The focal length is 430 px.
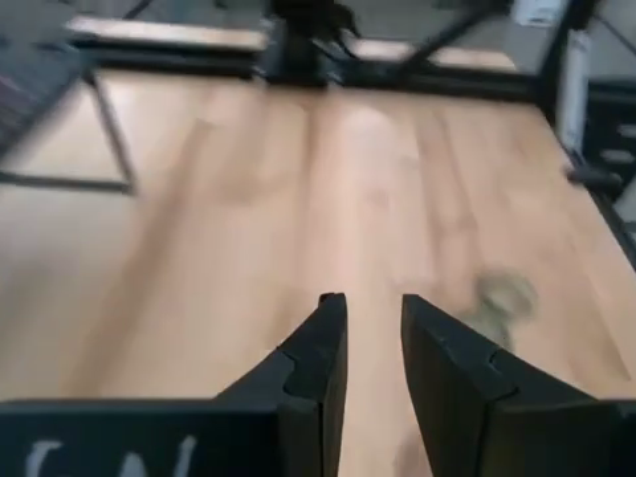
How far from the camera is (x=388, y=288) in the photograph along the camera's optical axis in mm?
382

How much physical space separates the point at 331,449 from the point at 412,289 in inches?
12.54

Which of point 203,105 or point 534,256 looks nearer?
point 534,256

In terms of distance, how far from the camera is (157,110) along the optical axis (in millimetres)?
571

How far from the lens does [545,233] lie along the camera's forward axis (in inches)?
17.24

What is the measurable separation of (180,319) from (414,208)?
0.26m

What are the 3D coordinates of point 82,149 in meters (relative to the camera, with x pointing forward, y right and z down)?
(0.508, -0.272, -0.104)

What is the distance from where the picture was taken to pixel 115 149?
422 mm

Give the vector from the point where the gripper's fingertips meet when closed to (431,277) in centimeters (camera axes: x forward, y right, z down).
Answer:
(28.3, 9.0, 1.6)

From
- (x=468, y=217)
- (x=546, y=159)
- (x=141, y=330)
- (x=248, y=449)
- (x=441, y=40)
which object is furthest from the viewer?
(x=441, y=40)

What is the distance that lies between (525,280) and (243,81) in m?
0.47

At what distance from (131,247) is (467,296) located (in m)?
0.31

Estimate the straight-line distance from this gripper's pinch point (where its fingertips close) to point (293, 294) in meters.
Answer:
0.27

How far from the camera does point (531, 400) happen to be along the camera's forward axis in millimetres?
55

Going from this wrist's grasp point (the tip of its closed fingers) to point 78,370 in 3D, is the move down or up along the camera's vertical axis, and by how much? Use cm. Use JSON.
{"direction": "down", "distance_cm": 7.7}

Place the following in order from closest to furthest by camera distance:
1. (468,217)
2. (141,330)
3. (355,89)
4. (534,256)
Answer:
1. (141,330)
2. (534,256)
3. (468,217)
4. (355,89)

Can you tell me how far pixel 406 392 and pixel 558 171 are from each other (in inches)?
14.34

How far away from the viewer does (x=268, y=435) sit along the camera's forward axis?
35 mm

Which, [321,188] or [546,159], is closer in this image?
[321,188]

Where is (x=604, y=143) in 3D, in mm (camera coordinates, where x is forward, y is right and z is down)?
(652, 453, -150)

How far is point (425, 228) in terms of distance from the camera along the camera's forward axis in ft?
1.43

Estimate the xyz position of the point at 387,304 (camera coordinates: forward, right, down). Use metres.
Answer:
(0.370, 0.061, 0.057)

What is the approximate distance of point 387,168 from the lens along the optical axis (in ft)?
1.65

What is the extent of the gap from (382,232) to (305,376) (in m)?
0.37

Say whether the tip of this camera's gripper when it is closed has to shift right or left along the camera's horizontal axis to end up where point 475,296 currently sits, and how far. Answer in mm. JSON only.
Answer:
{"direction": "right", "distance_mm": 127}

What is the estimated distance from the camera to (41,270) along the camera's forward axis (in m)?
0.39
